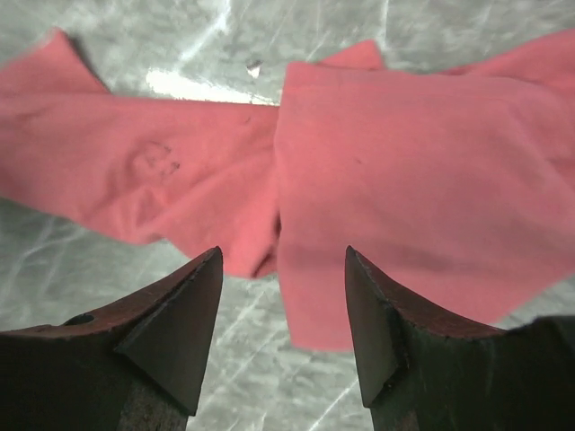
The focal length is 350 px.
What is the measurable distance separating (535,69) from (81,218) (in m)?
0.318

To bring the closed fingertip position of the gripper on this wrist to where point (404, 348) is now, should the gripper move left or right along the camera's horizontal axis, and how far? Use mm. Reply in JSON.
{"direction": "right", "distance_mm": 26}

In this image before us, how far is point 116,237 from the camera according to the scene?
0.268m

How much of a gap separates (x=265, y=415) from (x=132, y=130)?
9.97 inches

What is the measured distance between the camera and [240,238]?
0.244 metres

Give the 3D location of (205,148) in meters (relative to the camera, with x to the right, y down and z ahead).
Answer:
(-0.062, -0.045, 0.244)

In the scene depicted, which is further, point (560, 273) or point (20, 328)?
point (20, 328)

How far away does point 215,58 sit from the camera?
256 millimetres

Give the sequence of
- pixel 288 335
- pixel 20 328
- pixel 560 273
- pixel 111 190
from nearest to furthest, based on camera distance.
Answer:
pixel 560 273 → pixel 111 190 → pixel 288 335 → pixel 20 328

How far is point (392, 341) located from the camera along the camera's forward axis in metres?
0.075

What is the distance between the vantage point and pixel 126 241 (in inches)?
10.37

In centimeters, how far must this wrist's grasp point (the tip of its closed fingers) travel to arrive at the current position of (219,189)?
10.3

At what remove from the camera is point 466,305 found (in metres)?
0.241

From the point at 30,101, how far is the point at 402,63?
0.863 feet

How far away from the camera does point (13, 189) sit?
269 mm

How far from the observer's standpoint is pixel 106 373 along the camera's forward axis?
0.060m

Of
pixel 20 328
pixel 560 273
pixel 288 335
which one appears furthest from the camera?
pixel 20 328

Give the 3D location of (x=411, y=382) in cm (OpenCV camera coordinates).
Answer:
(2.1, 3.1, 6.4)

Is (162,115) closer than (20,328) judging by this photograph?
Yes

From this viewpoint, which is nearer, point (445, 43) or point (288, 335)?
point (445, 43)

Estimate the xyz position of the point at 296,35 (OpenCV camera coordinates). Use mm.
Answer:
(2, -125, 246)

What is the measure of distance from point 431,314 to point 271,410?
26.6 cm

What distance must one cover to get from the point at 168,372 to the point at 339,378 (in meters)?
0.229

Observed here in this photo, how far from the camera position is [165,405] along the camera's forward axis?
8.6cm

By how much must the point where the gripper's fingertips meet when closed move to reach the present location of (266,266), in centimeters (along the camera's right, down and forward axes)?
(-1.5, 1.9, 10.2)

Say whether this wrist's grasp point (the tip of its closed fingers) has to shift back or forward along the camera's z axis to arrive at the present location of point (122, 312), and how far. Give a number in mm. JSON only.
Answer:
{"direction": "back", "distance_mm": 68}

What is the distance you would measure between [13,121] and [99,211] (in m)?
0.084
